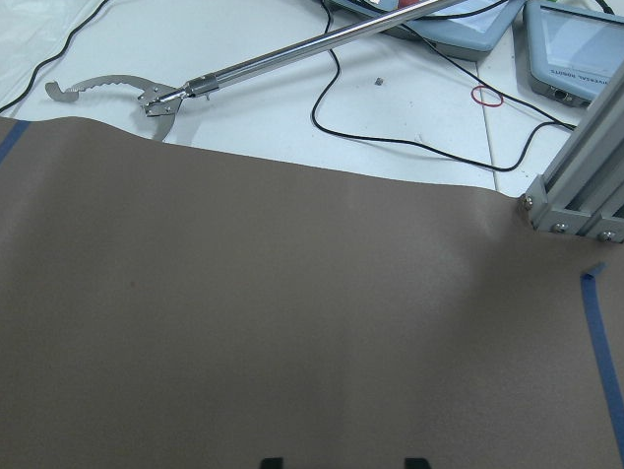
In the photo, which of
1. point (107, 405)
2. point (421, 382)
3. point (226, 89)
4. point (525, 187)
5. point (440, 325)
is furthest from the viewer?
point (226, 89)

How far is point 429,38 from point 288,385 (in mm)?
541

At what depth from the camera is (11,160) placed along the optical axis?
0.310 m

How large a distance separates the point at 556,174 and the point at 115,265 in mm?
283

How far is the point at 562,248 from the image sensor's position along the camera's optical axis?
1.017 ft

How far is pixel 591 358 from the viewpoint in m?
0.265

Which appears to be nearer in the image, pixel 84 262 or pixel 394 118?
pixel 84 262

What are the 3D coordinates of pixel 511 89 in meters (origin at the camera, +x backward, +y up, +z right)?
(-0.608, 0.193, 0.265)

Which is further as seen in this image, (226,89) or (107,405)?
(226,89)

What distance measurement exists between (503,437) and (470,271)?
0.329 ft

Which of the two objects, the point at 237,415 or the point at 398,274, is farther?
the point at 398,274

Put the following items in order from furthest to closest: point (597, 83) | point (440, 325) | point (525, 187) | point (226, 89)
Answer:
1. point (597, 83)
2. point (226, 89)
3. point (525, 187)
4. point (440, 325)

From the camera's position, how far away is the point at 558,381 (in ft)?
0.833

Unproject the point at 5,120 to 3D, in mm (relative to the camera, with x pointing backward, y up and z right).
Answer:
(-331, 83, -223)

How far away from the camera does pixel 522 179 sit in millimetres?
506

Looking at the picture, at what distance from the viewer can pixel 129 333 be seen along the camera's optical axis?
0.809 feet

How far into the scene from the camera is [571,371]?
0.258 metres

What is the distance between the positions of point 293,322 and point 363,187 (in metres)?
0.117

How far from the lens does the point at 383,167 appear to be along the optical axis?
497 mm

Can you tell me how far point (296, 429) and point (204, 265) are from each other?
0.109 m

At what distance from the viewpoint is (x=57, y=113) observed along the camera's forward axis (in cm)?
49.1

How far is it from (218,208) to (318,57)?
0.377 m

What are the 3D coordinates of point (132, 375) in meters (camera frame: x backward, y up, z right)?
(-0.234, -0.072, -0.092)
